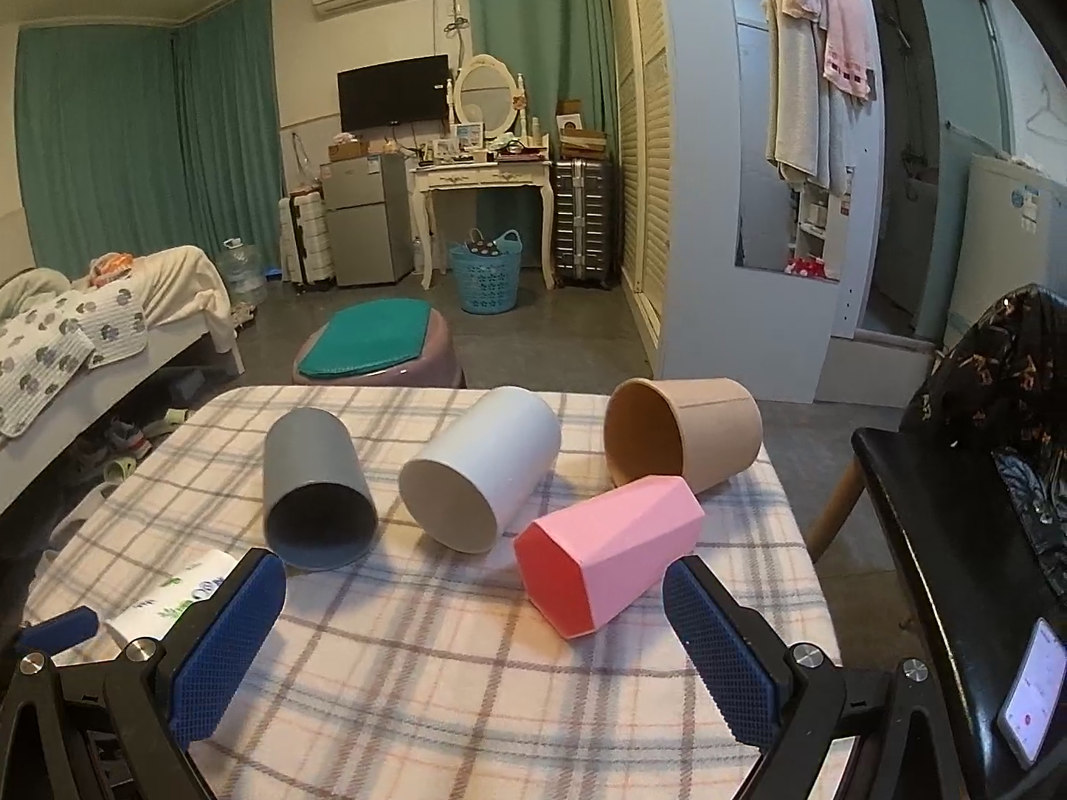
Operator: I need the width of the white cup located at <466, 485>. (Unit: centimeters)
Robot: roughly 6.5 centimeters
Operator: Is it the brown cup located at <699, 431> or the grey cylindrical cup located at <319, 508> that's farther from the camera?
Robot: The grey cylindrical cup is deeper.
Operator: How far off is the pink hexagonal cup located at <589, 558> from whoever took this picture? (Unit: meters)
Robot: It's 0.193 meters away.
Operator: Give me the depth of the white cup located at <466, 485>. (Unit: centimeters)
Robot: 24.6 centimeters or so.
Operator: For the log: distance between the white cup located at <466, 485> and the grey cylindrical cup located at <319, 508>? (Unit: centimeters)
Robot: Straight line: 12.2 centimeters.
